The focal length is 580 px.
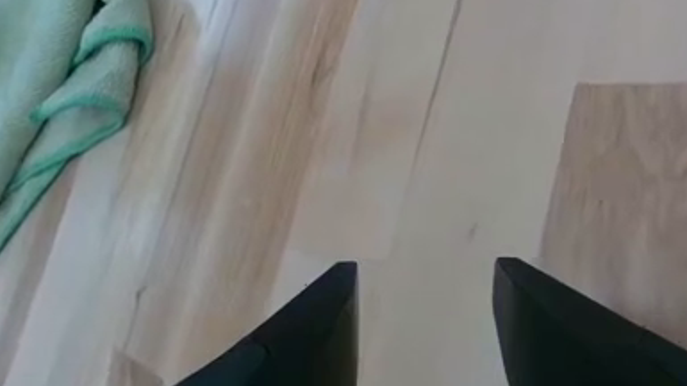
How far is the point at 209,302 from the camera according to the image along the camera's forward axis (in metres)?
0.212

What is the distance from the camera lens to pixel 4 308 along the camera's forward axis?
0.327m

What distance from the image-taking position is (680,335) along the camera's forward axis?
112 millimetres

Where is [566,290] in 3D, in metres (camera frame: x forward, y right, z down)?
(0.087, 0.034, 0.015)

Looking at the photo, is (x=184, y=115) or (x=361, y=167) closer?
(x=361, y=167)

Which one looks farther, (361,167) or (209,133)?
(209,133)

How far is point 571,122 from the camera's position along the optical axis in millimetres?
139

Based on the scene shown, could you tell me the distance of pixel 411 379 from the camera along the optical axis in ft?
0.489

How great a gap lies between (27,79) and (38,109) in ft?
0.120

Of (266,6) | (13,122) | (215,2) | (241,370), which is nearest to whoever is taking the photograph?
(241,370)

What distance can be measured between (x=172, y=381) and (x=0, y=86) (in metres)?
0.233

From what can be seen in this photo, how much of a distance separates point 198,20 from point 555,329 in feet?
0.804

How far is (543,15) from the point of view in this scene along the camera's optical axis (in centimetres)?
15.3

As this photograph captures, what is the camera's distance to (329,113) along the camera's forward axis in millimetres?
198

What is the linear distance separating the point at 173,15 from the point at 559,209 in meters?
0.230

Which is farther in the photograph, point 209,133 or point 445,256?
point 209,133

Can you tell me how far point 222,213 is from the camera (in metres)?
0.222

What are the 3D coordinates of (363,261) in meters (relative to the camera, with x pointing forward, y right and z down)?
(0.171, 0.006, 0.020)

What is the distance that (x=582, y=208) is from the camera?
0.433ft

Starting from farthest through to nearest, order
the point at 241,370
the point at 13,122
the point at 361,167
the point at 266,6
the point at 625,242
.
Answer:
the point at 13,122
the point at 266,6
the point at 361,167
the point at 625,242
the point at 241,370

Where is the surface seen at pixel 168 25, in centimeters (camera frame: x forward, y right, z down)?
(29.6, -8.9, -8.5)

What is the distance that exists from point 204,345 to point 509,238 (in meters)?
0.119

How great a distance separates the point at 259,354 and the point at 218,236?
15.5 cm
